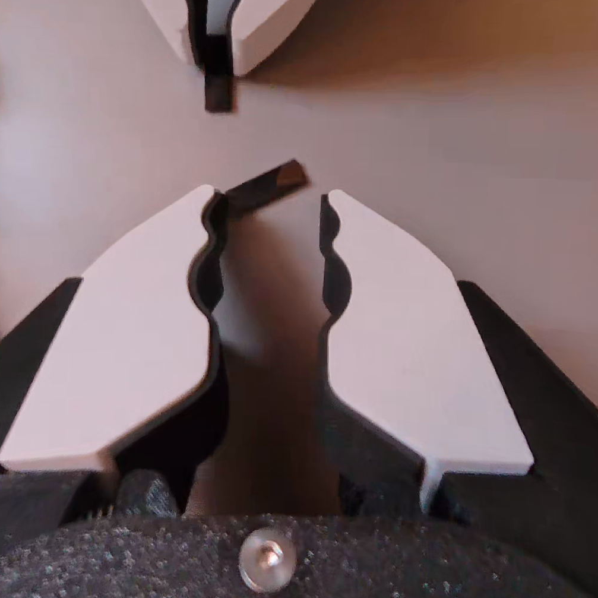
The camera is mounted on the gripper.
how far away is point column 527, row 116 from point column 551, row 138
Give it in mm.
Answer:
10
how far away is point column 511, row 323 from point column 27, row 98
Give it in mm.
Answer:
147
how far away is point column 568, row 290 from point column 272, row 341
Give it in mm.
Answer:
93
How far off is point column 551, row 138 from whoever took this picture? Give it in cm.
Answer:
15.1
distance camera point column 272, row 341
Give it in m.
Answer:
0.146
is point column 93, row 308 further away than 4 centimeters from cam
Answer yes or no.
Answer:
yes
